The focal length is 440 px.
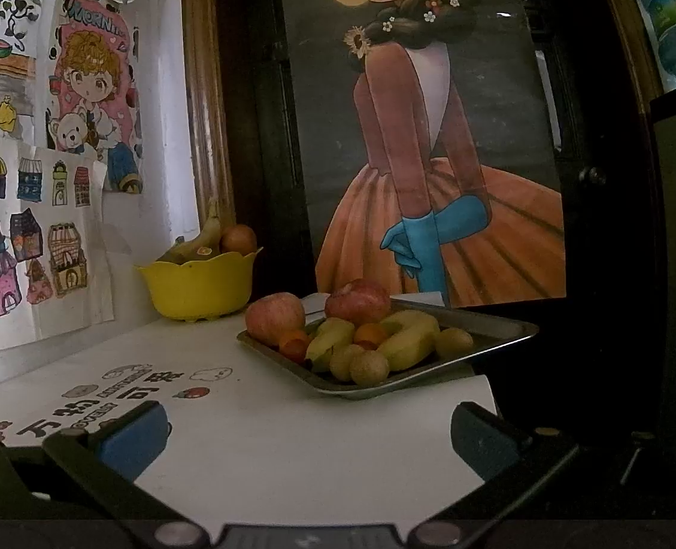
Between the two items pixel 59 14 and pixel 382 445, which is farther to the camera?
pixel 59 14

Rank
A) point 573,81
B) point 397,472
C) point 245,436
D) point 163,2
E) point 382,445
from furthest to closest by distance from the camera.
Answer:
point 573,81 > point 163,2 > point 245,436 > point 382,445 > point 397,472

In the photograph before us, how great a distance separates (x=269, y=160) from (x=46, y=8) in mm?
641

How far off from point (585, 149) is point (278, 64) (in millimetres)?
773

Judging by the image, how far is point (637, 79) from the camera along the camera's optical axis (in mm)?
680

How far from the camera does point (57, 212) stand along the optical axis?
529mm

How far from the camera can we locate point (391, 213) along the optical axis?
39.83 inches

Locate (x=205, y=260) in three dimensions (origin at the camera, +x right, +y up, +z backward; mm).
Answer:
(-205, 22, -665)

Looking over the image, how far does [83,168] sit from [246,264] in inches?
12.15

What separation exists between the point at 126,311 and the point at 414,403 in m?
0.561

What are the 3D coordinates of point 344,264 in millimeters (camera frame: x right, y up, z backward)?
(16, 24, -1043)

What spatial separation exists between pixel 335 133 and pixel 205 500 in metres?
0.933

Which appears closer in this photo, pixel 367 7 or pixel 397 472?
pixel 397 472

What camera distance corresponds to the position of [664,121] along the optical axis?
0.617 meters

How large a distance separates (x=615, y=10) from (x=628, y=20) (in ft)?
0.111

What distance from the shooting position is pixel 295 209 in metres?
1.044

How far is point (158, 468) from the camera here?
22.1cm

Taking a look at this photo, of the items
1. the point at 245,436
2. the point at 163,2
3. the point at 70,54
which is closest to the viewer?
the point at 245,436

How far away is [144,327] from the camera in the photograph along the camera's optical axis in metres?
0.685

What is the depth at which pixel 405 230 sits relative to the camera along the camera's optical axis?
101.1 centimetres

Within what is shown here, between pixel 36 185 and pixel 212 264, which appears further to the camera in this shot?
pixel 212 264

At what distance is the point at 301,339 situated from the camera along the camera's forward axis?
41.0cm

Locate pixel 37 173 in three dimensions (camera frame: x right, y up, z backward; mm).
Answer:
(-403, 143, -490)
